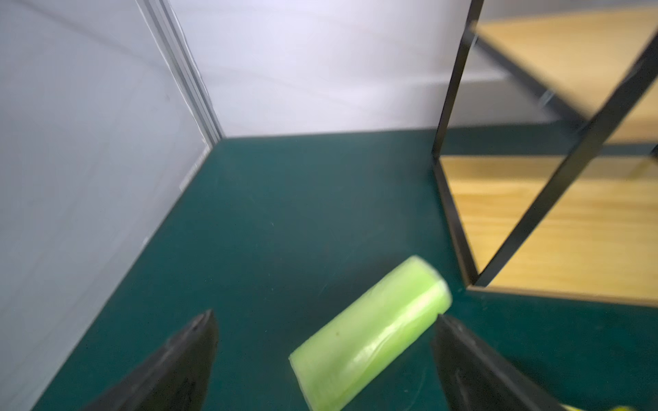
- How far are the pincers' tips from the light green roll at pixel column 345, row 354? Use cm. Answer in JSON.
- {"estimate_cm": 9.5}
